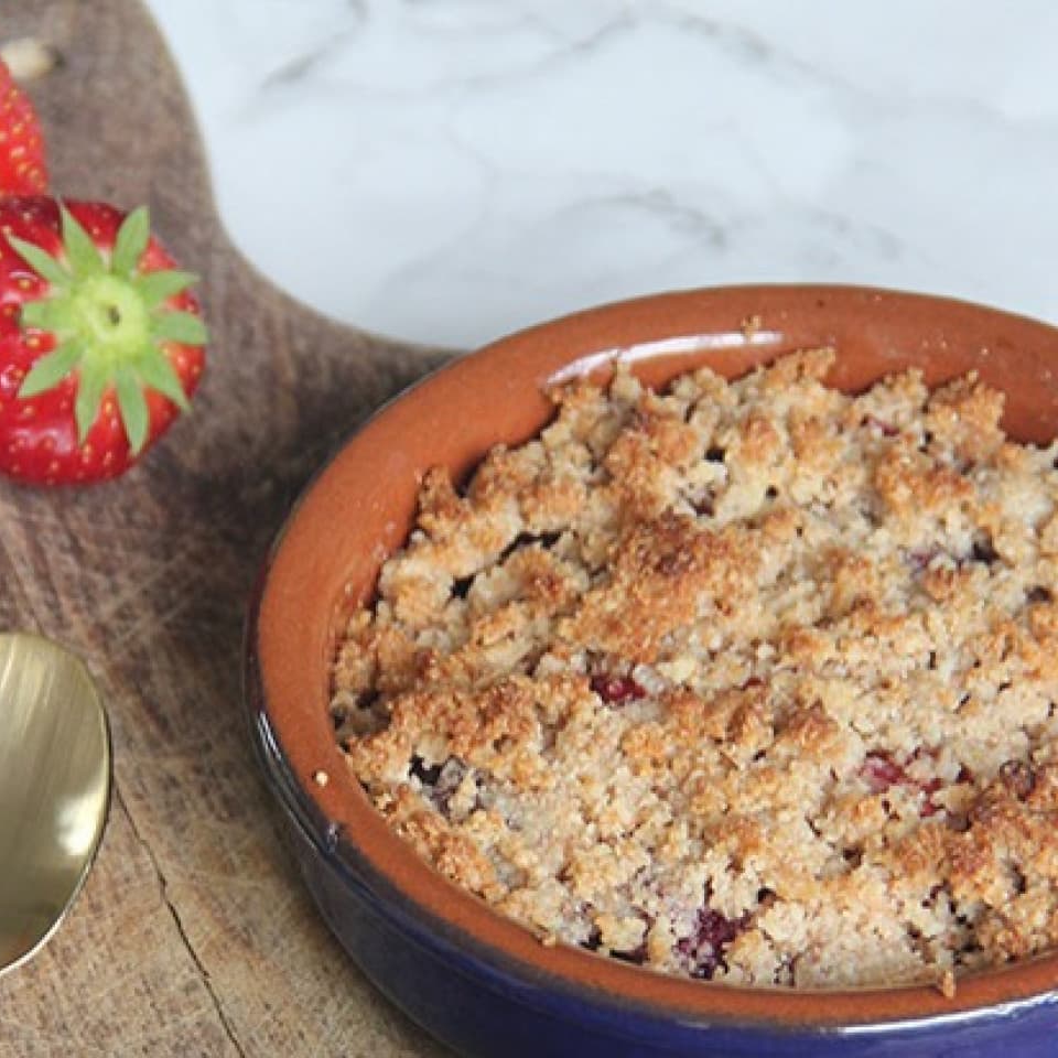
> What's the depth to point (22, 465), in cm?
roughly 44.7 cm
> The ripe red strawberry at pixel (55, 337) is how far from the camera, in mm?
roughly 434 mm
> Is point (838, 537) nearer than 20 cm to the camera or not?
no
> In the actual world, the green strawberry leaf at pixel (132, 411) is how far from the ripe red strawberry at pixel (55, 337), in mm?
roughly 15 mm
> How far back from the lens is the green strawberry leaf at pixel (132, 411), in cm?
roughly 44.1 cm
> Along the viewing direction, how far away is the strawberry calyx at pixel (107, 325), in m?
roughly 0.436 m
